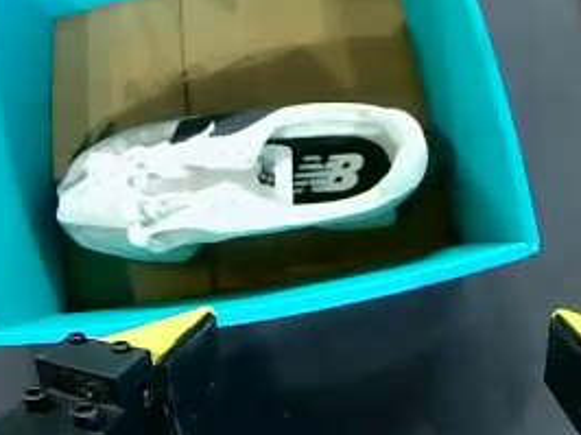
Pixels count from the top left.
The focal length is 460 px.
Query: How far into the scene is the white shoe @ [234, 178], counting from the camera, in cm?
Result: 29.0cm
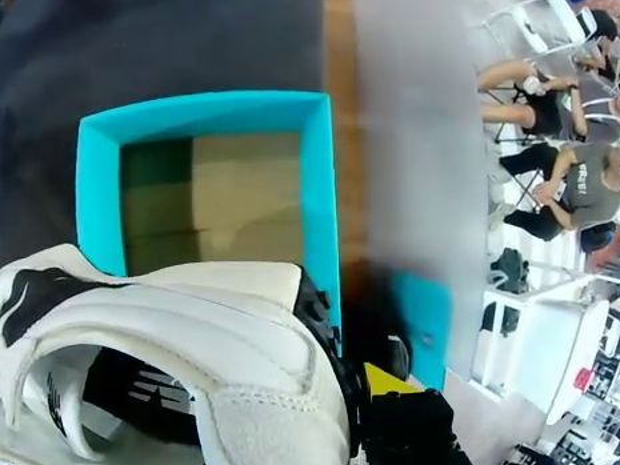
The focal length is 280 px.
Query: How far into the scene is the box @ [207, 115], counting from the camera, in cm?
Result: 31.5cm
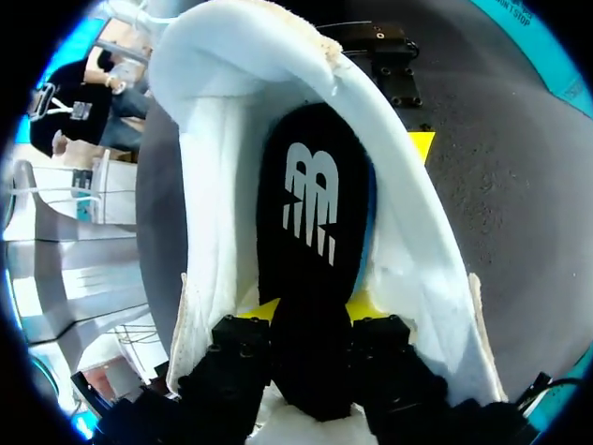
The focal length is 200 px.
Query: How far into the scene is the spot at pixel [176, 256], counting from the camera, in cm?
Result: 20.3cm
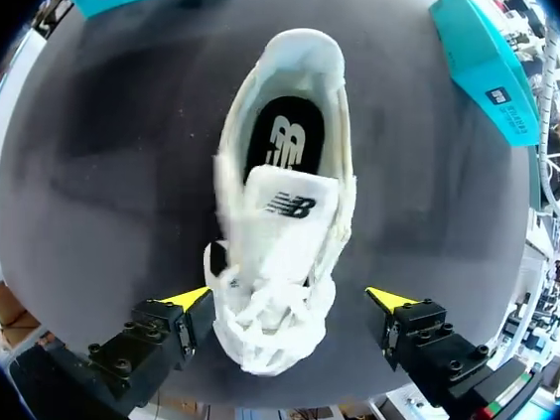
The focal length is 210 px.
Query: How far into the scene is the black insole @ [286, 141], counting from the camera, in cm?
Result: 15.7cm
